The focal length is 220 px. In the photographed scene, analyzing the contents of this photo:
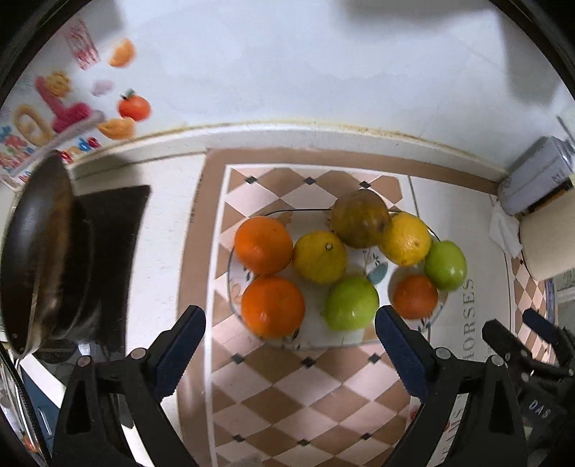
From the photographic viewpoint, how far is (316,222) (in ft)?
0.849

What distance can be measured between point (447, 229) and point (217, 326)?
357 millimetres

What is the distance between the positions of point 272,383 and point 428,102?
1.353ft

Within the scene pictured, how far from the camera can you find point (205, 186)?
29.7 centimetres

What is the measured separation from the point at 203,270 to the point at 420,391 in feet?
0.839

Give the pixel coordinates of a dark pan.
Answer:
(40, 258)

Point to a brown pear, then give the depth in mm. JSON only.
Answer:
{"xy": [359, 219], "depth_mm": 197}

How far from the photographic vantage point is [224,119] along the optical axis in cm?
27.2

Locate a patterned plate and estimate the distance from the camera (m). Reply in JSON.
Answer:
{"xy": [363, 339], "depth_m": 0.212}

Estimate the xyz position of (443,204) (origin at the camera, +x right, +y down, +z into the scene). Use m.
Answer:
(0.253, -0.063, 0.292)

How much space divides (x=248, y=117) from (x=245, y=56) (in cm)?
10.1

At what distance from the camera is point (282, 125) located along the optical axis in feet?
0.921

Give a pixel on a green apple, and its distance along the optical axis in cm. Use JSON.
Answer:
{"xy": [352, 303], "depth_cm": 19.5}

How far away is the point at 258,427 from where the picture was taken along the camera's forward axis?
0.198m

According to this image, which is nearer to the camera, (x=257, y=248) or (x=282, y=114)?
(x=257, y=248)

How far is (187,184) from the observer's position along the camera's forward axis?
30.0 cm

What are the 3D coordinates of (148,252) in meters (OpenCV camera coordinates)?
(-0.197, 0.013, 0.266)

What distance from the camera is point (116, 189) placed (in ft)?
0.971

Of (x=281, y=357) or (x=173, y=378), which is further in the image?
(x=281, y=357)

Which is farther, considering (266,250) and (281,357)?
(281,357)

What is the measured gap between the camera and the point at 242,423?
0.199 meters
